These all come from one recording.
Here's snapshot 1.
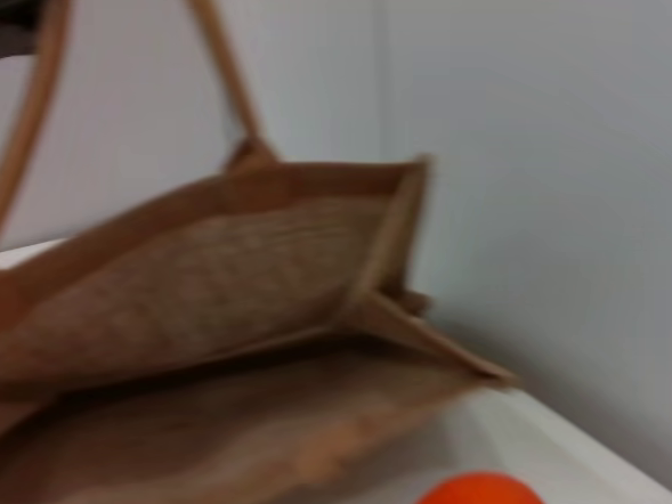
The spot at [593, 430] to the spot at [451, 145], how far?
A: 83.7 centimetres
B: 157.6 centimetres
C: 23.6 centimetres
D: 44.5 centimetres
C
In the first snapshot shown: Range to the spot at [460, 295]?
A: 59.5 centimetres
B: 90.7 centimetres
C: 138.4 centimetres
A
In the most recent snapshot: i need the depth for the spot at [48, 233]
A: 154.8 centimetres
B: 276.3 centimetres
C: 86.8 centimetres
C
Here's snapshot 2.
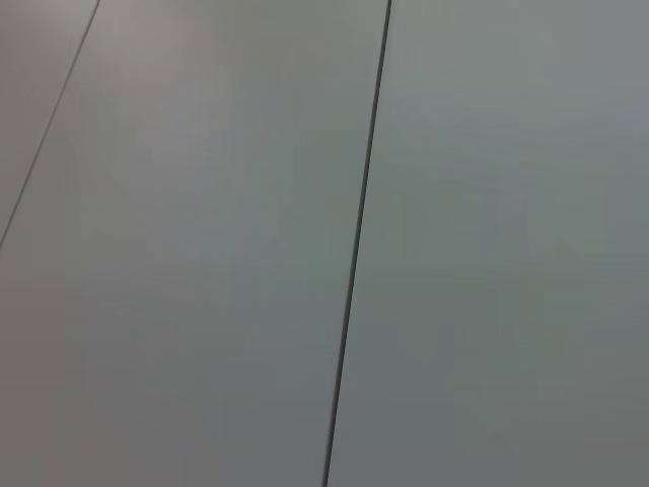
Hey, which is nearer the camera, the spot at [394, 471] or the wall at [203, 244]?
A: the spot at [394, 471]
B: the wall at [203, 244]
A
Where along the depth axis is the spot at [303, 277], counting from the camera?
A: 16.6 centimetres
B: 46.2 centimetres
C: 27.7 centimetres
B
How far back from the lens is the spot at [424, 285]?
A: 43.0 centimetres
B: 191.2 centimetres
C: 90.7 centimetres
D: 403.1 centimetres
A
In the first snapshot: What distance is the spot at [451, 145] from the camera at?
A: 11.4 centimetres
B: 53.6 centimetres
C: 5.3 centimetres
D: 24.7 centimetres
B
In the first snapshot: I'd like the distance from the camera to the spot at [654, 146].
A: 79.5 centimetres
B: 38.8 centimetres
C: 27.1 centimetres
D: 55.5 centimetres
B
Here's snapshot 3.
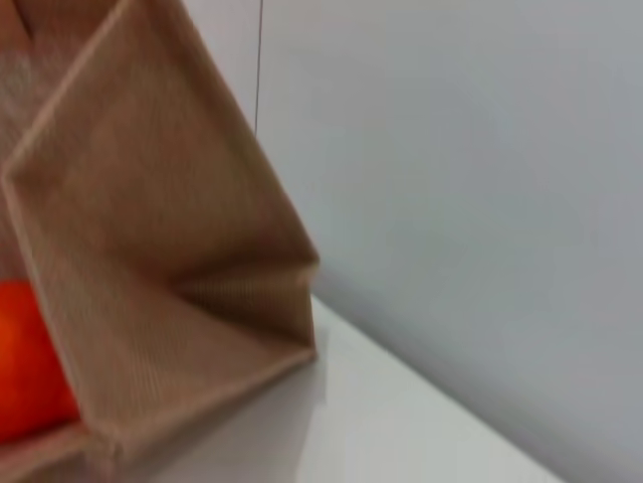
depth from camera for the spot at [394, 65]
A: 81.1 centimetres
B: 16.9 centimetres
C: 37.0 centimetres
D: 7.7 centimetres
C
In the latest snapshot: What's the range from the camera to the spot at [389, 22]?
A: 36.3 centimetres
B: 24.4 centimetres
A
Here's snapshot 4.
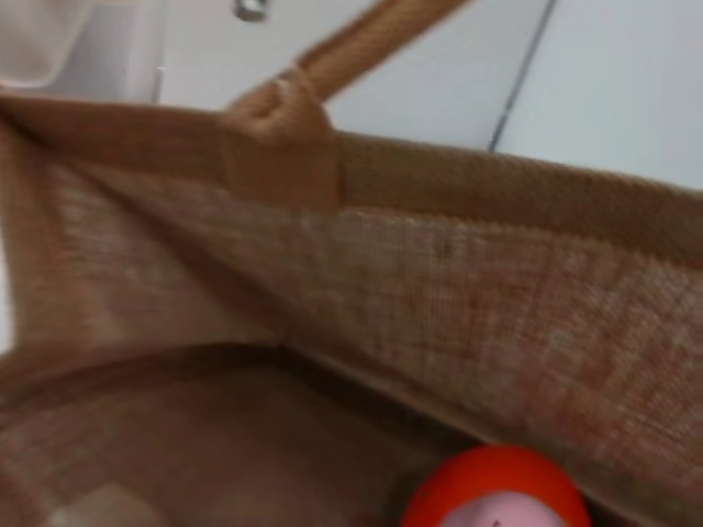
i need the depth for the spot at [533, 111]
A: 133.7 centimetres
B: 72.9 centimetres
B
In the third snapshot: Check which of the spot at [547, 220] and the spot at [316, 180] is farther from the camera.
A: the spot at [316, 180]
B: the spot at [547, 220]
A
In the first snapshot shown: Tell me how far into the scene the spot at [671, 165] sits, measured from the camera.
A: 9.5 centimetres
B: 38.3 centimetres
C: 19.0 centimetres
B
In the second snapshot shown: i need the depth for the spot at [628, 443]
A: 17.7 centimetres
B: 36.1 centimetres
B
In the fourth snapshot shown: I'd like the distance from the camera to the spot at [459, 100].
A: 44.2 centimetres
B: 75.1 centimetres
B
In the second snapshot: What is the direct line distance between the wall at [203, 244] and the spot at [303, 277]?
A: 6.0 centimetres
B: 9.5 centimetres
B
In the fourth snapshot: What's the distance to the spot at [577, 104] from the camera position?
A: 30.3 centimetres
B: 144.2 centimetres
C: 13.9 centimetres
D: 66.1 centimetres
D
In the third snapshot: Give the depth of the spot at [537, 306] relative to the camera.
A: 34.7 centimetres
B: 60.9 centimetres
A
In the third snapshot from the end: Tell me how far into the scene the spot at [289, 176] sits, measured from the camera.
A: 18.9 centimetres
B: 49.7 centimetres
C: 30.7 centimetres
B
